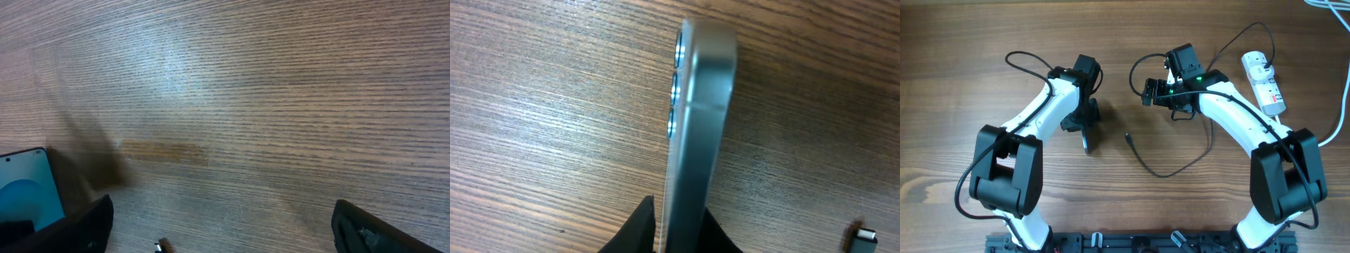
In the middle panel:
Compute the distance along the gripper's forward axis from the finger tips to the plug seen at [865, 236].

2.8 centimetres

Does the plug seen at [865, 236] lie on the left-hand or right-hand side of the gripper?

right

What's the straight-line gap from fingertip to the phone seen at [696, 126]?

5.5 centimetres

